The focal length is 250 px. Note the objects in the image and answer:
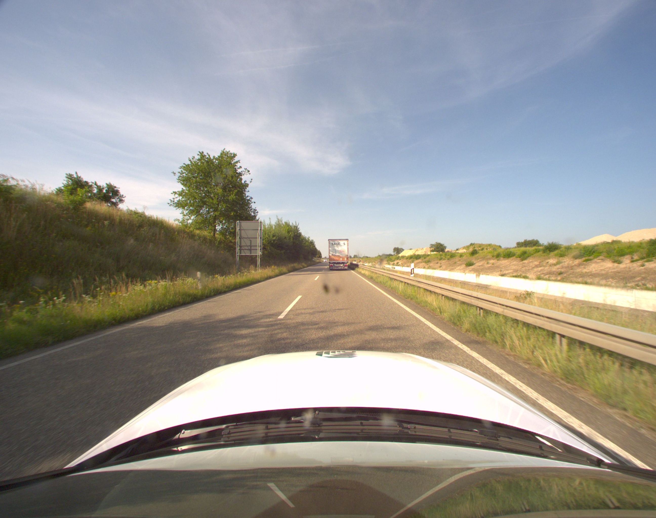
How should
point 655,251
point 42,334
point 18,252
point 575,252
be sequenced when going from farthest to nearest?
point 575,252 > point 655,251 > point 18,252 > point 42,334

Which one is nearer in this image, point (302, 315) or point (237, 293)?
point (302, 315)

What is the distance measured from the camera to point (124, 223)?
51.4ft

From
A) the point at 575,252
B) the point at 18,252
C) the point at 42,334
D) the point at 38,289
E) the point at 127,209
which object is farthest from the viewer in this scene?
the point at 575,252

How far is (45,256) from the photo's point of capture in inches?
356

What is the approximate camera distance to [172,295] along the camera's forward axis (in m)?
8.88

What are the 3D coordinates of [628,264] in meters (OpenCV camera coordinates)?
(45.92, 1.01, 38.15)

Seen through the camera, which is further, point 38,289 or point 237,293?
point 237,293

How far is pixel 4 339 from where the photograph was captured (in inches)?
167

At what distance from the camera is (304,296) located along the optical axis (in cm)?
1008

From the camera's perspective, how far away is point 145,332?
5.47m

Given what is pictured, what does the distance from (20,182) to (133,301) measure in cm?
1096

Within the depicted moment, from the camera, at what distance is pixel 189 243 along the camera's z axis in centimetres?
1895

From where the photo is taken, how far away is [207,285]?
11.5 meters

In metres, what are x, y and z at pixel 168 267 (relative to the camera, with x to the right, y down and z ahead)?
(-9.67, 0.61, 14.43)

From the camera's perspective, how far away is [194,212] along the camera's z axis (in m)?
25.6

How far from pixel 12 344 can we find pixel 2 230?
323 inches

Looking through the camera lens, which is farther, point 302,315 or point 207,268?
point 207,268

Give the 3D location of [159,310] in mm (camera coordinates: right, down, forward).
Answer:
(-5409, 1631, 7666)

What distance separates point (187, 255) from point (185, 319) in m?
12.6

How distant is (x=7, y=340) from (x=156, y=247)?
13.3 meters

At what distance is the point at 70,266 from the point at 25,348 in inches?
273

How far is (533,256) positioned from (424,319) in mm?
70360
